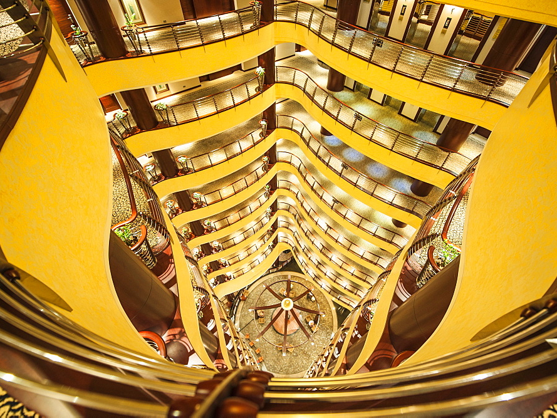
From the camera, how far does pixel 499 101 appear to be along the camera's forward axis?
5320 mm

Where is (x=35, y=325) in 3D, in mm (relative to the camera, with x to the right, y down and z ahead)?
(-1421, 685, 1623)

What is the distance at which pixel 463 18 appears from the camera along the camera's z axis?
23.4ft

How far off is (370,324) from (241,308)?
11256 millimetres

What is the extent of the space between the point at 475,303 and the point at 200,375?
2576mm

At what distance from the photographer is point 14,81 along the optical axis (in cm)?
247

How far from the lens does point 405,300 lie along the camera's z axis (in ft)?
15.9

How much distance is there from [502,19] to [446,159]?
13.4ft

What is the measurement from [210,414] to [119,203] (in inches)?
213

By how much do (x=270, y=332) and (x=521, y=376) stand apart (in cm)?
1423

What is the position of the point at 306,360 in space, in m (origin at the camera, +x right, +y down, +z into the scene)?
(1.46, 7.67, 13.22)

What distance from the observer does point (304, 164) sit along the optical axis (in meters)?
12.9

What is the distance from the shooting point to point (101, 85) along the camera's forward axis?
241 inches

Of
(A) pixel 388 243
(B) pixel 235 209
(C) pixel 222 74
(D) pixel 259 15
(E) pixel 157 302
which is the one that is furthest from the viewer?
(B) pixel 235 209

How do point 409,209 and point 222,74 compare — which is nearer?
point 409,209

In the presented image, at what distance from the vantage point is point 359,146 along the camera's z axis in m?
8.33

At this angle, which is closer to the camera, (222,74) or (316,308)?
(222,74)

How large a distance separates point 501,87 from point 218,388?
812 cm

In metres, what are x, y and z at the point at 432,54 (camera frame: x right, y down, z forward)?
(3.45, -3.44, 5.69)

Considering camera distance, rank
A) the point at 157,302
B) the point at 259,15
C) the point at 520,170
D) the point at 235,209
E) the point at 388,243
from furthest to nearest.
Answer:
the point at 235,209 → the point at 388,243 → the point at 259,15 → the point at 157,302 → the point at 520,170

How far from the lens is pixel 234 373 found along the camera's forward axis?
1.21 m

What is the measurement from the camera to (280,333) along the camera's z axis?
1407cm

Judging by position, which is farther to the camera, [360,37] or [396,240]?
[396,240]
